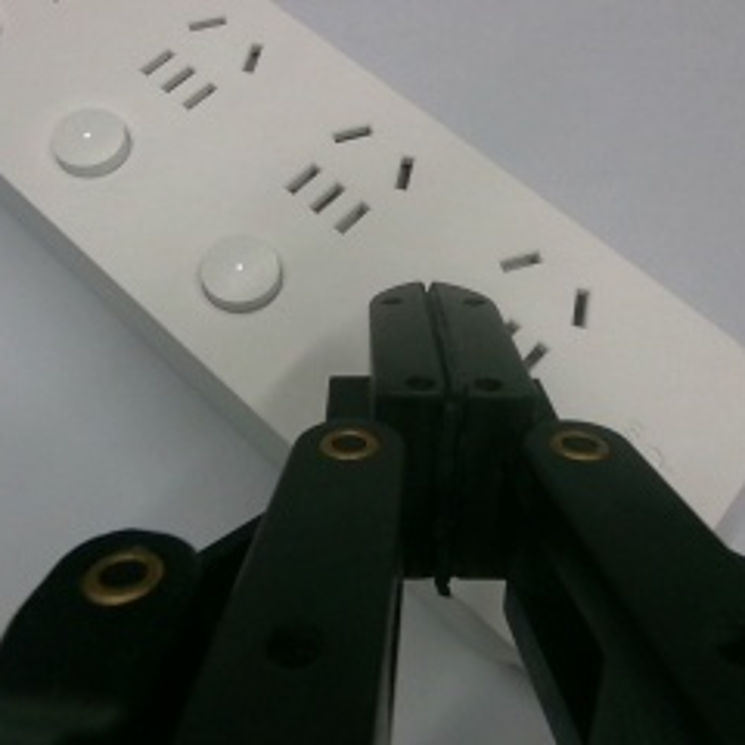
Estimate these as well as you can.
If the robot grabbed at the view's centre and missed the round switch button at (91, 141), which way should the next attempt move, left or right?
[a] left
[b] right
a
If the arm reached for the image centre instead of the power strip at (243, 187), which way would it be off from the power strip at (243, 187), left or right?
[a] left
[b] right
b
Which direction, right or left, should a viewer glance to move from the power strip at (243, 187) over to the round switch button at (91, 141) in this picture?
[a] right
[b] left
b
